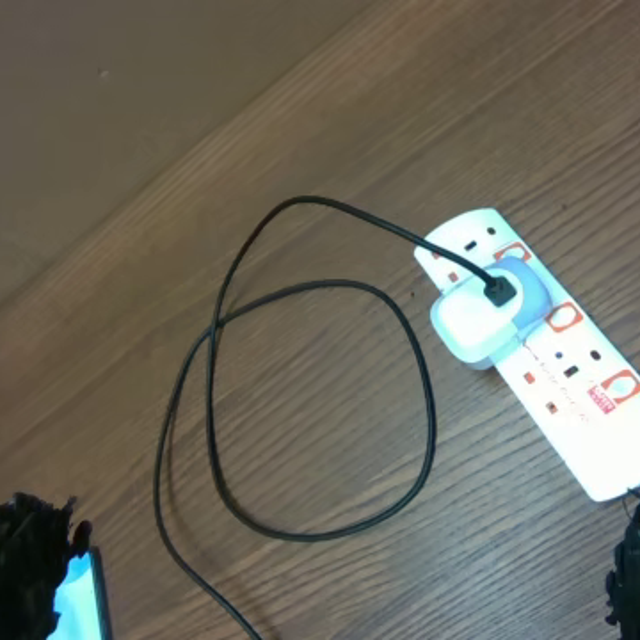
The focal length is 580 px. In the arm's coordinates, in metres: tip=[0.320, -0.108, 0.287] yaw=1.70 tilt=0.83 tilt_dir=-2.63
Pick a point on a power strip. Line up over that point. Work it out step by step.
Power strip: at (600, 415)
Spot straight below the gripper: (532, 516)
Gap right in the picture ≈ 0.046 m
Gap up in the picture ≈ 0.056 m
Picture right, in the arm's axes = (cos(yaw), sin(yaw)) = (cos(1.70), sin(1.70)) = (-0.129, 0.992)
Picture up, in the arm's axes = (-sin(yaw), cos(yaw)) = (-0.992, -0.129)
Move = gap right × picture right + gap up × picture up = 0.046 × (-0.129, 0.992) + 0.056 × (-0.992, -0.129) = (-0.061, 0.038) m
New position = tip + move = (0.320, -0.108) + (-0.061, 0.038) = (0.259, -0.070) m
Length of the move = √((-0.061)² + 0.038²) = 0.072 m
Lined up already (within 0.02 m)? 0.072 ≥ 0.02, so no
